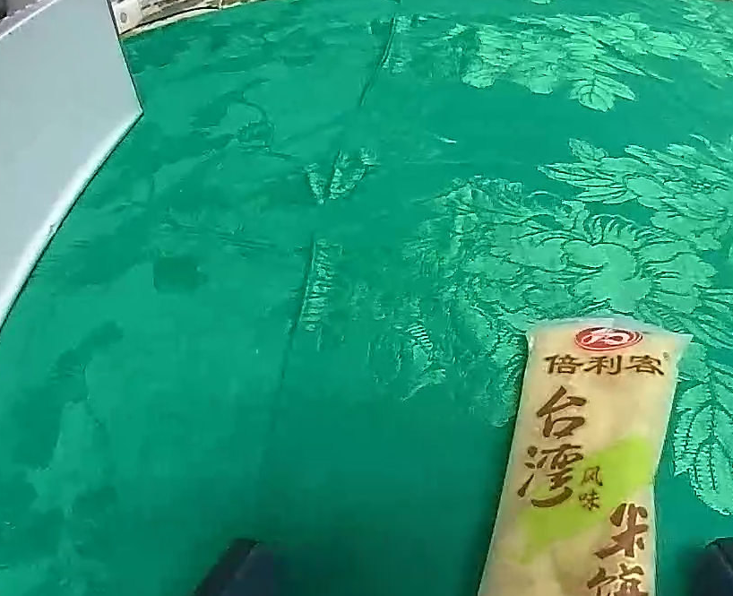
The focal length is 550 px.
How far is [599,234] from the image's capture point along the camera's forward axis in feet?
0.584

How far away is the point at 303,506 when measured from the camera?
12.9cm

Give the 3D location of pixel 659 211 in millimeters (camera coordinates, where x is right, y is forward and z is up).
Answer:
(105, 183, 35)

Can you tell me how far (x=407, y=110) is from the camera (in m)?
0.259

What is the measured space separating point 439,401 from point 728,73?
0.291 metres

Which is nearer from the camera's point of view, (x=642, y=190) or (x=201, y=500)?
(x=201, y=500)

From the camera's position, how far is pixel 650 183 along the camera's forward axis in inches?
7.72

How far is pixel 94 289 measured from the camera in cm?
20.8

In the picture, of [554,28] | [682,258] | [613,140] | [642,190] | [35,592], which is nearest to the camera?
[35,592]

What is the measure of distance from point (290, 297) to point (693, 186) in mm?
159

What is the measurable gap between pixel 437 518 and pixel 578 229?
0.112 m

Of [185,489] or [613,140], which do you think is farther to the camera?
[613,140]

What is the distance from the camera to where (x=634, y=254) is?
169mm

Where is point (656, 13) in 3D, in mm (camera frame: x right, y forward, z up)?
(208, 352, 234)

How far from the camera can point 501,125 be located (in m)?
0.238

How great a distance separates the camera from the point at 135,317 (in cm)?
19.0

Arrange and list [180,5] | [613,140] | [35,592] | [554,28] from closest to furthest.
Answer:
[35,592], [613,140], [554,28], [180,5]

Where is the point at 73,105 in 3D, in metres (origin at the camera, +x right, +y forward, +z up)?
(-0.162, 0.260, 0.108)

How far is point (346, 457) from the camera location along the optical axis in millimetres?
137

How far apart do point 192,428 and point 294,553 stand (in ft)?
0.166

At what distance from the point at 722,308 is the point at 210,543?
0.535ft

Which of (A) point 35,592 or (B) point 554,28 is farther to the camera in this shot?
(B) point 554,28

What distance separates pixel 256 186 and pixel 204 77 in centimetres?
17.1
